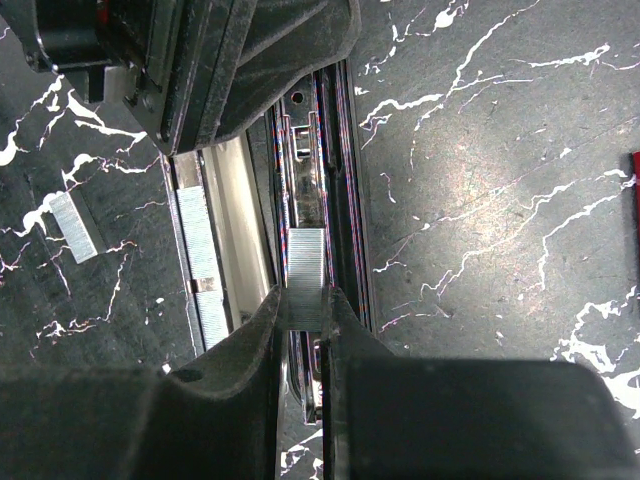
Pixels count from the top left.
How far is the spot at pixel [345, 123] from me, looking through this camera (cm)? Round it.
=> 17 centimeters
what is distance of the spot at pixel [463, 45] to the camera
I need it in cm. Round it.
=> 17 centimeters
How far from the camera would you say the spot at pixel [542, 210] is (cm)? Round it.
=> 17 centimeters
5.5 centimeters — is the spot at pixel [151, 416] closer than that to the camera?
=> Yes
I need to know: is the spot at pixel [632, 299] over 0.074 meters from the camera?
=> Yes
